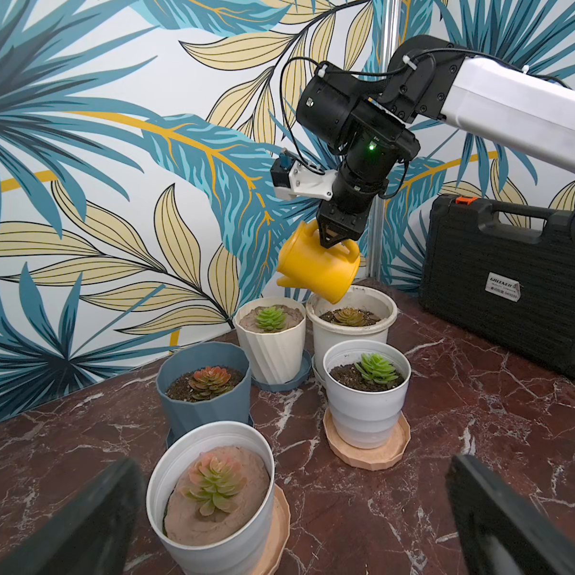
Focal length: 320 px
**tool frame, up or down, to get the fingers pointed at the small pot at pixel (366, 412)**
down

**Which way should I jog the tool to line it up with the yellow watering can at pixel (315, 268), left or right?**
right

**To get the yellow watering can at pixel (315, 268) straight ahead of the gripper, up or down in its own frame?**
down

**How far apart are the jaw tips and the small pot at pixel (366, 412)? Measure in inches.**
15.1

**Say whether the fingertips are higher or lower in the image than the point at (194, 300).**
lower

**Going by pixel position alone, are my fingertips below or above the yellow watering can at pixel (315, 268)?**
below

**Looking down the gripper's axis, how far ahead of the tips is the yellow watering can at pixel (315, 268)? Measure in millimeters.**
422

